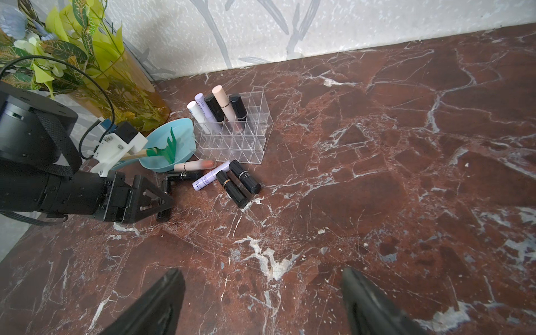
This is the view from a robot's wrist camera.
Looking down the gripper's axis, how far ahead of the tips is the organizer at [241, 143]? Round it.
29 cm

Sideways distance, fingertips to the organizer? Round it.
Left: 4 cm

